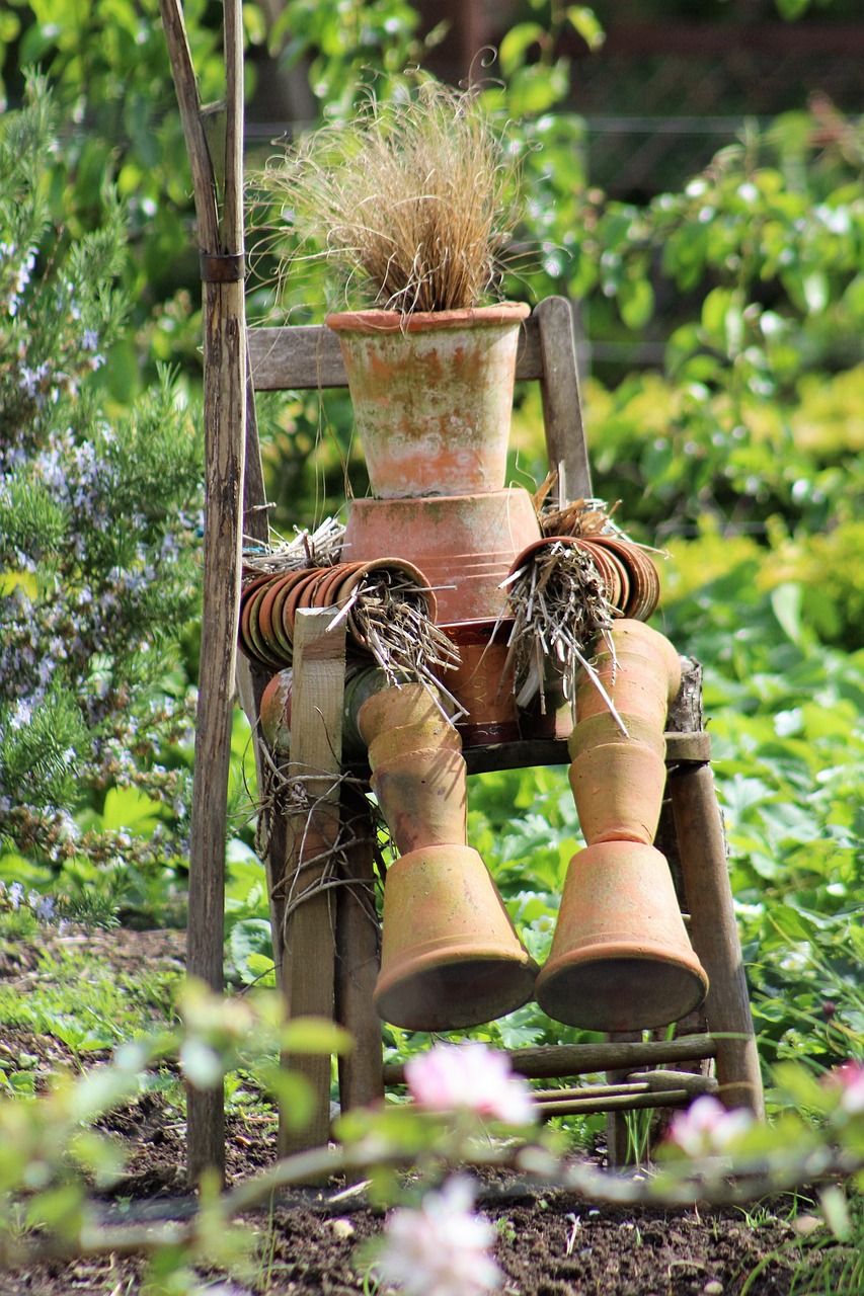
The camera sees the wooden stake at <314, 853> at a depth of 184.9 cm.
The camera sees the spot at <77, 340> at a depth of 250.1 cm.
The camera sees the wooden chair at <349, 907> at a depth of 186.1 cm.
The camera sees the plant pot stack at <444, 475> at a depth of 195.6 cm.
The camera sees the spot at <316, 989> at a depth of 180.4 cm.
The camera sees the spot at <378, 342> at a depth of 192.4 cm.
